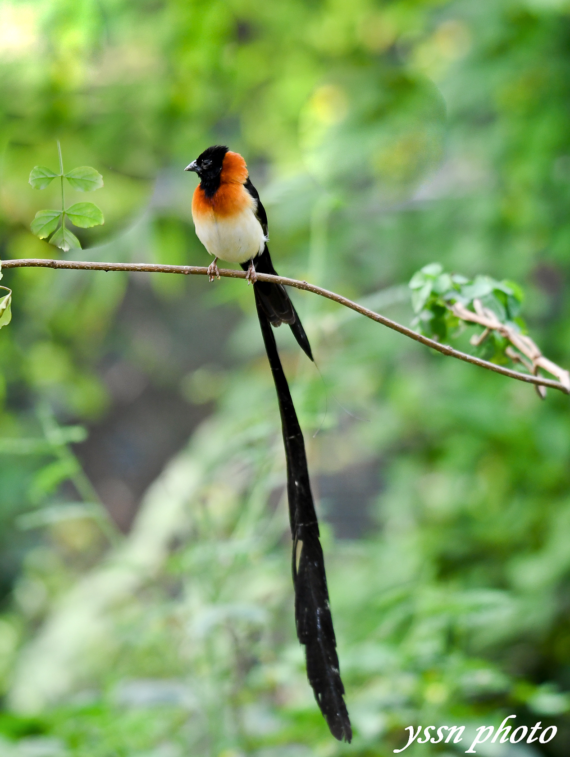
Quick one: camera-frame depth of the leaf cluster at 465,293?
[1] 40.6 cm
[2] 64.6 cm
2
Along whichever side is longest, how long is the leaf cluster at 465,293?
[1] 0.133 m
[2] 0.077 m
2
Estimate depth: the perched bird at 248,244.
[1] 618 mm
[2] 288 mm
1
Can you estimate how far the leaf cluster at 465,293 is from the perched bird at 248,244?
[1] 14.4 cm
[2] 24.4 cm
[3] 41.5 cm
1
